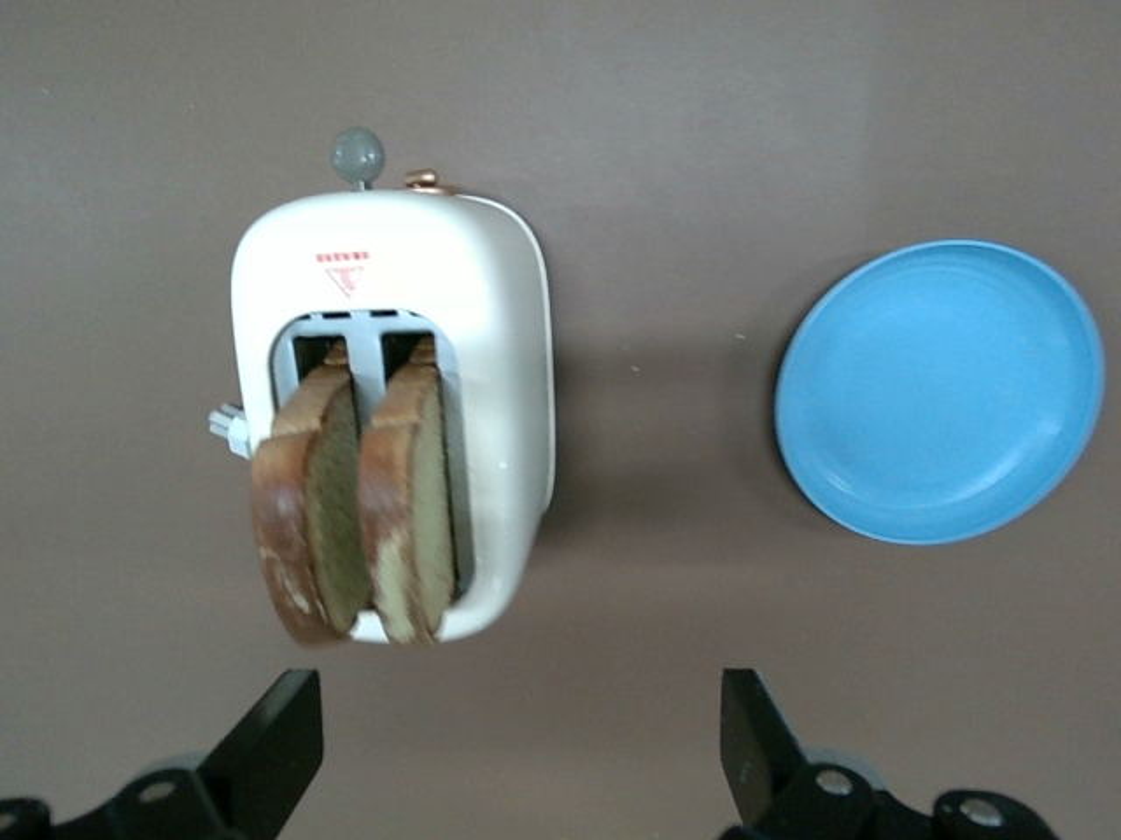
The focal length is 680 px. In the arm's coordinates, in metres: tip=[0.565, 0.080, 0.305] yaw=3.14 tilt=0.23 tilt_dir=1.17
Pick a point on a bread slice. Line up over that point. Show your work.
Bread slice: pixel (403, 468)
Where the gripper would land: (592, 379)
Offset right in the picture ≈ -0.058 m
Offset up in the picture ≈ 0.021 m, ignoring height (the point only appears below the landing spot because of the viewpoint)
Picture right, in the arm's axes = (cos(yaw), sin(yaw)) = (cos(3.14), sin(3.14)) = (-1.000, 0.002)
Picture up, in the arm's axes = (-sin(yaw), cos(yaw)) = (-0.002, -1.000)
Move = offset right × picture right + offset up × picture up = -0.058 × (-1.000, 0.002) + 0.021 × (-0.002, -1.000) = (0.058, -0.021) m
New position = tip + move = (0.565, 0.080) + (0.058, -0.021) = (0.623, 0.059) m
Length of the move = √(0.058² + (-0.021)²) = 0.062 m
Already lined up (within 0.02 m)? 0.062 ≥ 0.02, so no
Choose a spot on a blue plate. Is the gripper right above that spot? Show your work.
Blue plate: pixel (943, 375)
Where the gripper would land: (592, 379)
Offset right in the picture ≈ 0.230 m
Offset up in the picture ≈ 0.003 m
Picture right, in the arm's axes = (cos(yaw), sin(yaw)) = (cos(3.14), sin(3.14)) = (-1.000, 0.002)
Picture up, in the arm's axes = (-sin(yaw), cos(yaw)) = (-0.002, -1.000)
Move = offset right × picture right + offset up × picture up = 0.230 × (-1.000, 0.002) + 0.003 × (-0.002, -1.000) = (-0.230, -0.003) m
New position = tip + move = (0.565, 0.080) + (-0.230, -0.003) = (0.335, 0.077) m
Length of the move = √((-0.230)² + (-0.003)²) = 0.230 m
Lined up (within 0.02 m)? 0.230 ≥ 0.02, so no
